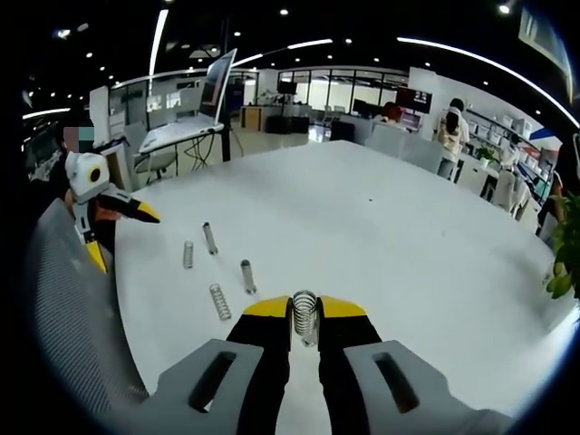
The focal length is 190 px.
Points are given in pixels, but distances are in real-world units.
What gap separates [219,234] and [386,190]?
492mm

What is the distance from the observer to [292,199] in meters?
0.46

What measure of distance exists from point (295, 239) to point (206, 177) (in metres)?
0.39

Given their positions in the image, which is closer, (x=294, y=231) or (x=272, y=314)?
(x=272, y=314)

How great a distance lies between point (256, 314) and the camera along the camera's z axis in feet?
0.27

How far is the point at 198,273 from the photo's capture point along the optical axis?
259 mm

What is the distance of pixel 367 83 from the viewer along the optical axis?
4.47m

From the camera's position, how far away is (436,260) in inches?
12.08

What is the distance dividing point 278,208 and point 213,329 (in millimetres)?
288

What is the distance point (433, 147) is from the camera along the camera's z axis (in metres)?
0.82

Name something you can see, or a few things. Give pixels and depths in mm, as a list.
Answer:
- spring (305, 319): 110 mm

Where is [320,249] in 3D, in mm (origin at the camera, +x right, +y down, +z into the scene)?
(40, 63, 327)

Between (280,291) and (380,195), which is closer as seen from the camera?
(280,291)

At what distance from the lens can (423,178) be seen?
0.72 m

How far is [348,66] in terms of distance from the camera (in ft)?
14.74

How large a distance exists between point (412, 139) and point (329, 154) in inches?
21.07

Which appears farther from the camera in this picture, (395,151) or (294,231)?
(395,151)

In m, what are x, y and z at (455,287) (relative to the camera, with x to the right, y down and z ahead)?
(0.292, 0.138, 0.246)
